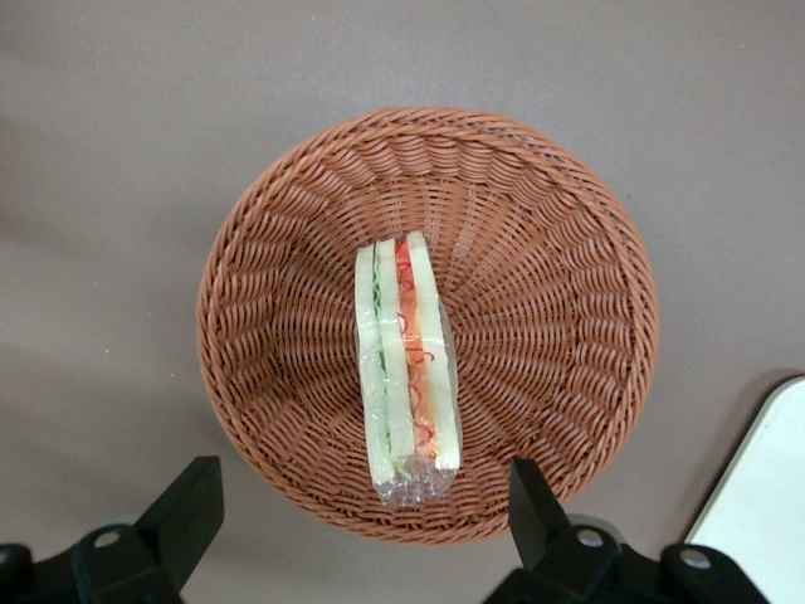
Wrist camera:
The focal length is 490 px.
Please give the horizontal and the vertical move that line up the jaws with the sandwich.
Right: 1.1 centimeters / up: 0.3 centimeters
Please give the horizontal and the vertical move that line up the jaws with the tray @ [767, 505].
Right: 30.6 centimeters / down: 14.3 centimeters
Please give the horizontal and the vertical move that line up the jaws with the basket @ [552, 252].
Right: 11.5 centimeters / up: 6.1 centimeters
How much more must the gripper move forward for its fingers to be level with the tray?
20.6 centimeters
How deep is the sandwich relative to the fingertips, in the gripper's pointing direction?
10.7 centimeters
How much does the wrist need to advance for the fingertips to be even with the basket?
18.5 centimeters
